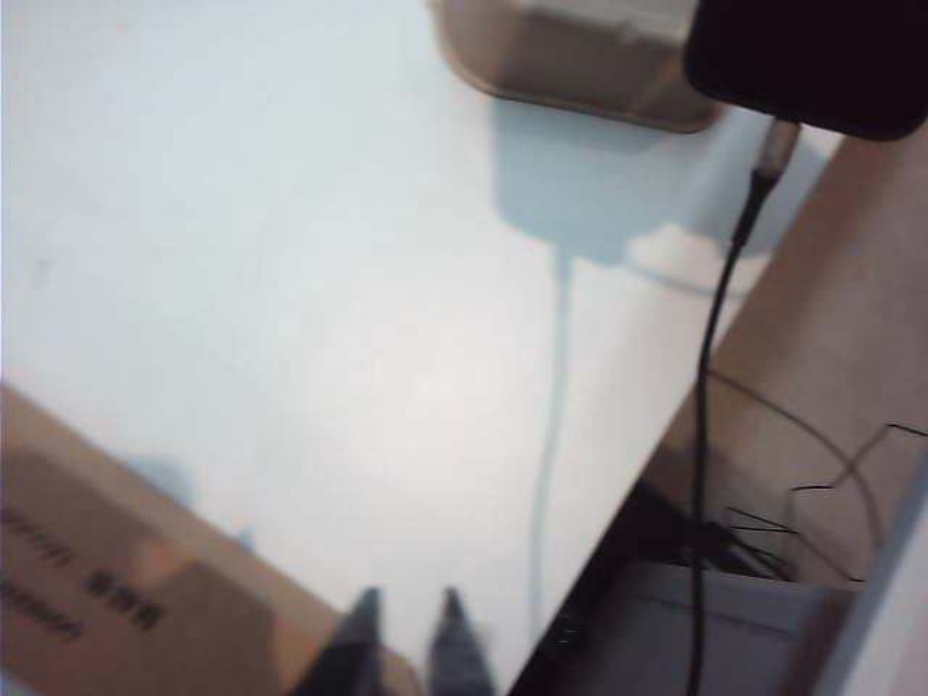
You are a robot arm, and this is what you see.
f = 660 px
1. Looking down the gripper's axis, how far ahead of the tips is the phone at (830, 64)? Tell me briefly.
Around 6.4 inches forward.
2. Where does the phone at (830, 64) sit, left or right, with respect to the gripper? Answer in a sentence.
I'm going with right.
3. In the robot's wrist image, does the tool tip move up or down to aim at the phone at (830, 64)? Tell me briefly.
Looks like up.
